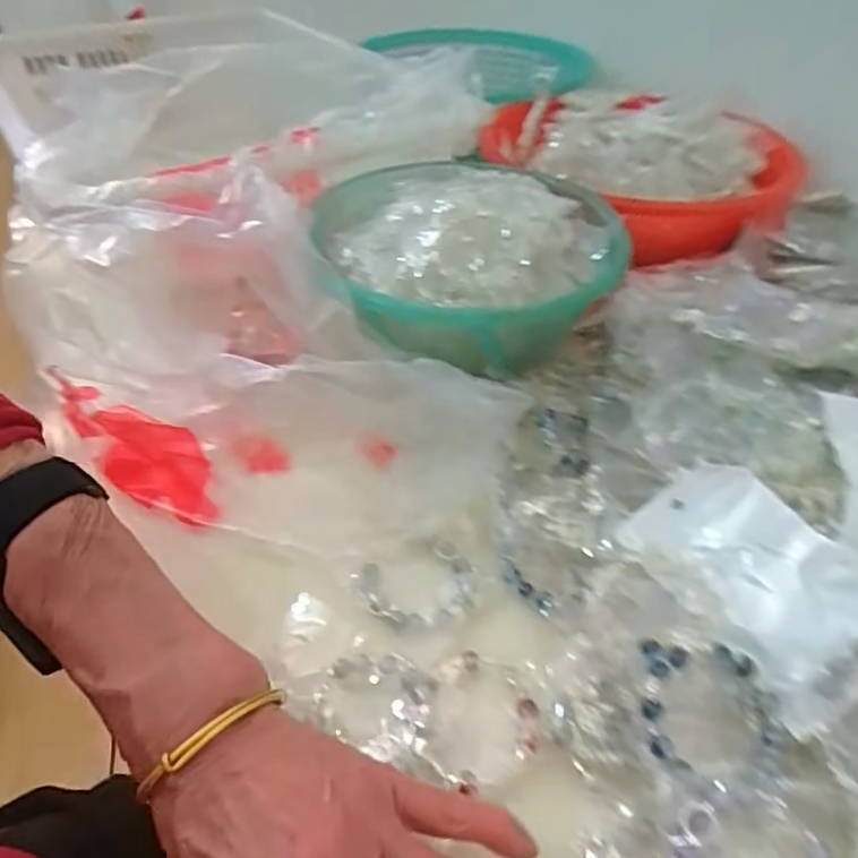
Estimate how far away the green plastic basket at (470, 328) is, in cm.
46.2
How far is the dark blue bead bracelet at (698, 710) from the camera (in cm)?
27.6
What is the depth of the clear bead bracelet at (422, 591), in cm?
34.6
